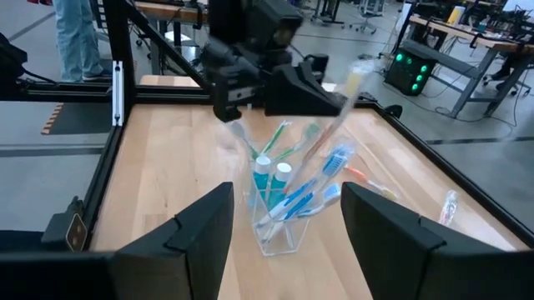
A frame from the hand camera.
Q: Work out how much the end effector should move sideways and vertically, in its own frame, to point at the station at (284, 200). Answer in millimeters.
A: The in-plane displacement from the gripper axis to the station at (284, 200) amounts to 16 millimeters to the right and 158 millimeters down.
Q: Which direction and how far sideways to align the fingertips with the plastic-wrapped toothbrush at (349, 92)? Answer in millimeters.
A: To be in line with the plastic-wrapped toothbrush at (349, 92), the fingertips should slide 75 millimeters to the right.
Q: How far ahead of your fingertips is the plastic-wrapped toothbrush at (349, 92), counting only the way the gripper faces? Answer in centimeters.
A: For the fingertips to be even with the plastic-wrapped toothbrush at (349, 92), the arm must advance 18.5 centimeters.
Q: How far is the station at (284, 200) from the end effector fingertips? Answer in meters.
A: From the fingertips, the distance to the station at (284, 200) comes to 0.297 meters.
